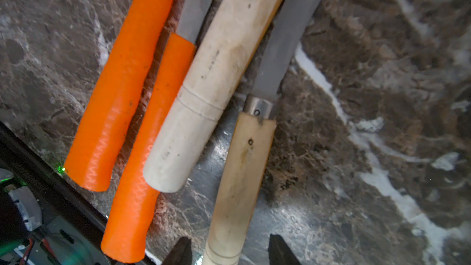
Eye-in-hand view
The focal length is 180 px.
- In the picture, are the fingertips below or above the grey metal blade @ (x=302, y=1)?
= below
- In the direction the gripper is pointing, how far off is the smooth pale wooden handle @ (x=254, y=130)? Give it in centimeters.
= 1.7
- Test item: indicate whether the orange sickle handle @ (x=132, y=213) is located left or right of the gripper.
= left
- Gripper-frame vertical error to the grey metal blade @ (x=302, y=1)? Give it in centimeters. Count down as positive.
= -10.7
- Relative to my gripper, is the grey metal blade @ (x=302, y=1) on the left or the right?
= right
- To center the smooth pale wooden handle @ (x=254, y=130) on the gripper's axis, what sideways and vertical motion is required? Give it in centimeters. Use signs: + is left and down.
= -1.1, -5.5
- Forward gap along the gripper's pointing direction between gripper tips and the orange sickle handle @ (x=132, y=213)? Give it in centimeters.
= 2.2
